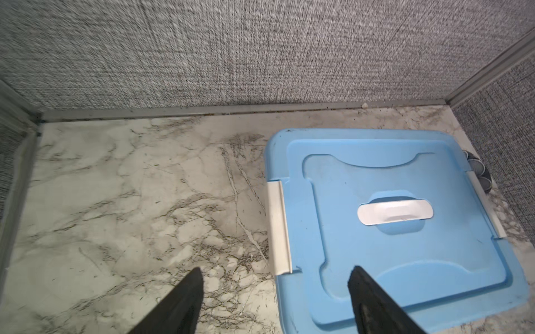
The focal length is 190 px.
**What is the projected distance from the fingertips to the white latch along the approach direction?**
around 9.8 cm

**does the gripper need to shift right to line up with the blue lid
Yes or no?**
yes

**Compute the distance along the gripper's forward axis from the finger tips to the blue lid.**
around 11.3 cm

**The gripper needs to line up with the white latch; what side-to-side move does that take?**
0.7 cm to the right

